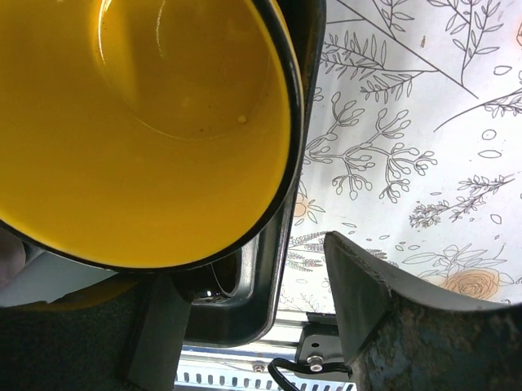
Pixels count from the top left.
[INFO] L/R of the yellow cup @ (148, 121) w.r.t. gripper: left
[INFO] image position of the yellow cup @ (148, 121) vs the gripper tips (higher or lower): higher
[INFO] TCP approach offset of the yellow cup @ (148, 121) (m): 0.035
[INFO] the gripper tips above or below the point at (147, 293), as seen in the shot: above
